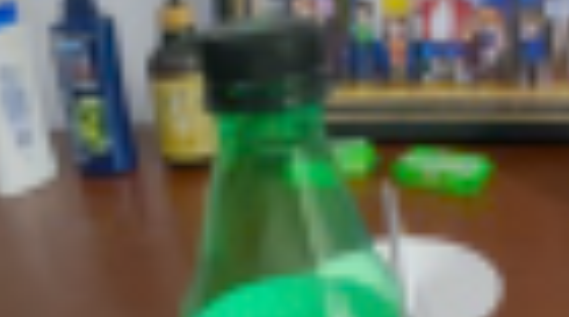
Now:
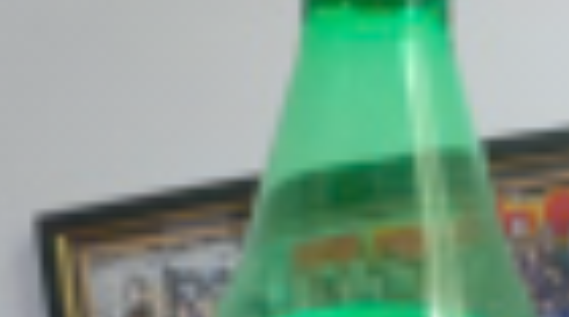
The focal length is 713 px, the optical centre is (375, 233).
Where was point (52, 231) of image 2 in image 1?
out of view
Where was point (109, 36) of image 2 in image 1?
out of view
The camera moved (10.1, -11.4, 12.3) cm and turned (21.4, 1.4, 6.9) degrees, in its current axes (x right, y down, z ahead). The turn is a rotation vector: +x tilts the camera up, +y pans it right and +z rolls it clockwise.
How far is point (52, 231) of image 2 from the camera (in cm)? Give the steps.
Same point in image 1: out of view, so can't triangulate
Depth by eye ≈ 64.5 cm
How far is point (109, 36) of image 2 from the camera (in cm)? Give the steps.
Same point in image 1: out of view, so can't triangulate
Depth by eye ≈ 67.4 cm
